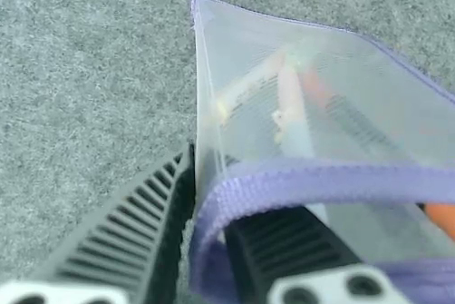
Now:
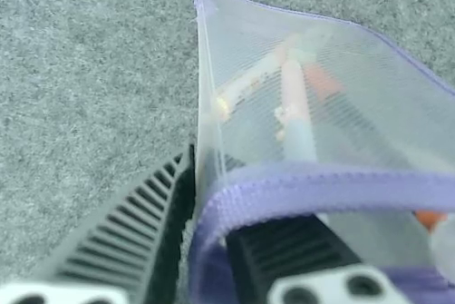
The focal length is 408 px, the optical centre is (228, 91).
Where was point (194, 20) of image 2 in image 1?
[191, 27]
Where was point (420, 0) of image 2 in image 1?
[413, 6]
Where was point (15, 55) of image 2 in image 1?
[15, 62]
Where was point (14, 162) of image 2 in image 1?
[14, 168]
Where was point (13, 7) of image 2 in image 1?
[13, 15]
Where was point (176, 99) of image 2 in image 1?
[174, 105]
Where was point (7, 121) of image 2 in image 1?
[7, 127]
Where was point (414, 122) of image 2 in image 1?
[409, 127]
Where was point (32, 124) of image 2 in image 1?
[31, 130]
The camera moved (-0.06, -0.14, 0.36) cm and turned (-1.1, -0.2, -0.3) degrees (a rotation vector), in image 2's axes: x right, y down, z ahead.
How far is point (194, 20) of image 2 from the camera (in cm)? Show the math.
In image 1: (191, 27)
Lens distortion: small
With the camera's turn undone = (191, 27) rotated by (1.1, 0.2, 0.3) degrees = (193, 19)
Parallax in x = 193 − 194 = -1 px, too small to triangulate
Estimated depth ≈ 27.8 cm
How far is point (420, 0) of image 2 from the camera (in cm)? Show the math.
In image 1: (413, 6)
Lens distortion: small
With the camera's turn undone = (413, 6) rotated by (1.1, 0.2, 0.3) degrees = (416, -1)
Parallax in x = 416 − 420 = -4 px, too small to triangulate
Estimated depth ≈ 30.9 cm
